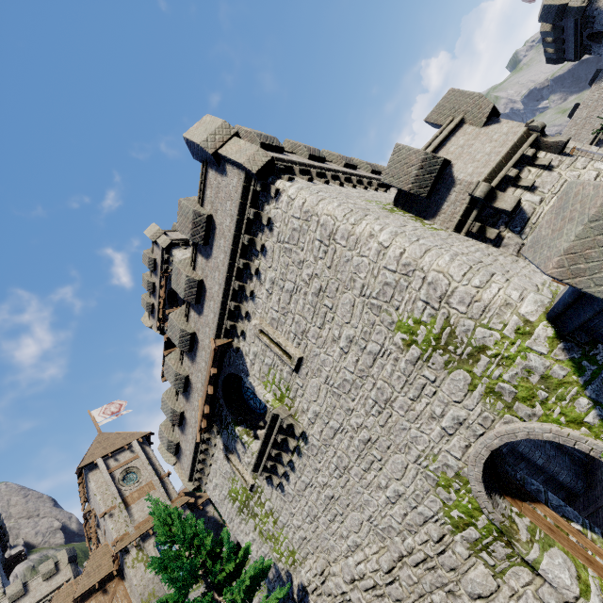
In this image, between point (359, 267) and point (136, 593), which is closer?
point (359, 267)

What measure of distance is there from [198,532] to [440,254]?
1428cm

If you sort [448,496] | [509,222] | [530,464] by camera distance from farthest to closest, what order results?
[530,464], [509,222], [448,496]

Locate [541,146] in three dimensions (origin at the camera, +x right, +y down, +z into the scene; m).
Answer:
(8.33, -5.38, 10.47)

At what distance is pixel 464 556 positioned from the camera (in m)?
8.13

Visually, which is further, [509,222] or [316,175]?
[316,175]

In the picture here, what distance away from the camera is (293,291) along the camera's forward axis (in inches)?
416

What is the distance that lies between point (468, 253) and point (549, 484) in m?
11.4

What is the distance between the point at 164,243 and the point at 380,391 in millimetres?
24552

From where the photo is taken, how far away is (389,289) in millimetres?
8172

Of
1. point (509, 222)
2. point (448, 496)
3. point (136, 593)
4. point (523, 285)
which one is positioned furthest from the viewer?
point (136, 593)

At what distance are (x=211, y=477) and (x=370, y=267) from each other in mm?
16870

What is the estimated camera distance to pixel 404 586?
9352 mm

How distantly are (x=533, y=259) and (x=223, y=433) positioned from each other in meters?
15.7

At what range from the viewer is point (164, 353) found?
27.4m

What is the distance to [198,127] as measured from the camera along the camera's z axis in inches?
447

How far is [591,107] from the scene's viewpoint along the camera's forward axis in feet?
93.4

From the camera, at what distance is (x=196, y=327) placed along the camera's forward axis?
14.9 metres

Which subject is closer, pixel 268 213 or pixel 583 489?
pixel 268 213

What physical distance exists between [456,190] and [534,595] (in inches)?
443

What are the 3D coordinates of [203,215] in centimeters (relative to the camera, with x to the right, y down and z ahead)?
(-393, -344, 1202)

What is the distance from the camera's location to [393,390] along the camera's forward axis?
8.71 m

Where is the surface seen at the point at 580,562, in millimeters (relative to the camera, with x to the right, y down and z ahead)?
(6446, 6033, 6957)
